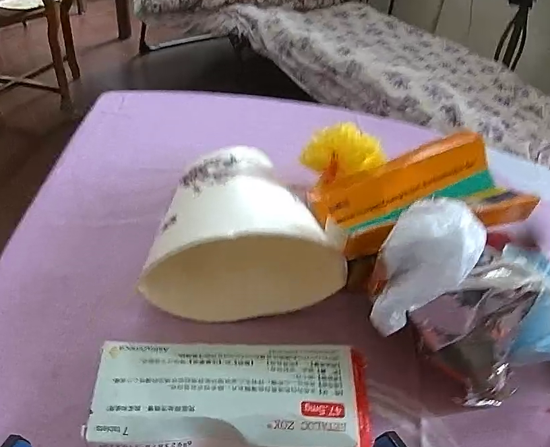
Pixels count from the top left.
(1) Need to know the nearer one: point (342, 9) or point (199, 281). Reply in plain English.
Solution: Point (199, 281) is the nearer one.
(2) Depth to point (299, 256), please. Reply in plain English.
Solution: It's 0.168 m away.
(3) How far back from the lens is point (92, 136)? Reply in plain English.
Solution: Roughly 0.291 m from the viewpoint.
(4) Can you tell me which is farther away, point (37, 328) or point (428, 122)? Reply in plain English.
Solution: point (428, 122)
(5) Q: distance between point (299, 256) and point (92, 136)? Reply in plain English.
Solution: Roughly 0.207 m.
